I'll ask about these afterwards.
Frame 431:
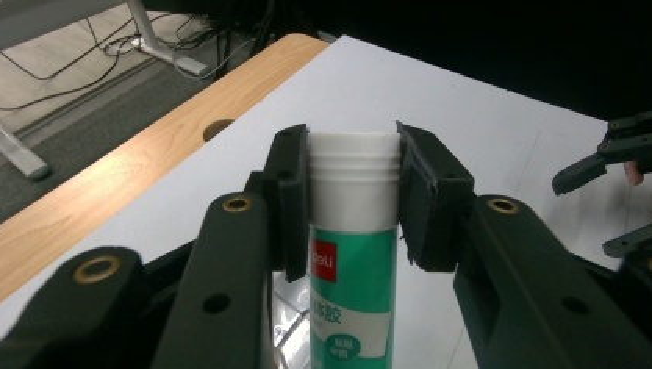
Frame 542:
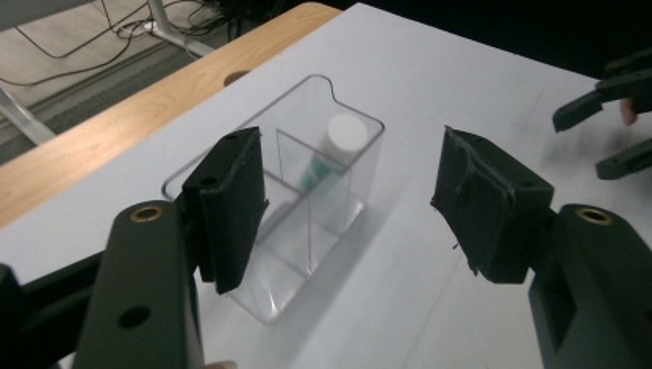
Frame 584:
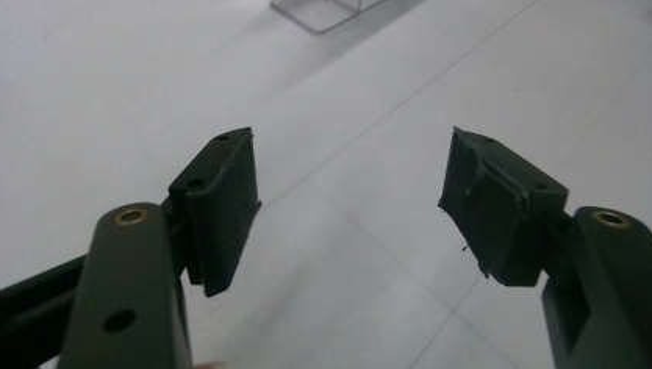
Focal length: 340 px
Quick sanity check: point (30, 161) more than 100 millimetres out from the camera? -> Yes
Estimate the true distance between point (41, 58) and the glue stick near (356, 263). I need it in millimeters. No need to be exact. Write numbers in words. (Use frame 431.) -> Two thousand ninety millimetres
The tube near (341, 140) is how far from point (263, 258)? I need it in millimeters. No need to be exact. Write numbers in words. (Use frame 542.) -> Eighty-three millimetres
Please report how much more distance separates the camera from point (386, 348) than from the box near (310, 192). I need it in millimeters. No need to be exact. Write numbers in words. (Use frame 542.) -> Forty-nine millimetres
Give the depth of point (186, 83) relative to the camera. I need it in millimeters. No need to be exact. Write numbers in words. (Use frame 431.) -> One thousand four hundred eighty-five millimetres
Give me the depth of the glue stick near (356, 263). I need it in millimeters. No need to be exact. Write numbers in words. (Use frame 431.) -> Ninety-seven millimetres
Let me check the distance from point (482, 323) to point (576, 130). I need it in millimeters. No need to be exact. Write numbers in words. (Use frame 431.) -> Four hundred twenty-four millimetres
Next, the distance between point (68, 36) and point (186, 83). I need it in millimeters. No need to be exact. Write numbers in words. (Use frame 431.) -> Seven hundred ninety-five millimetres
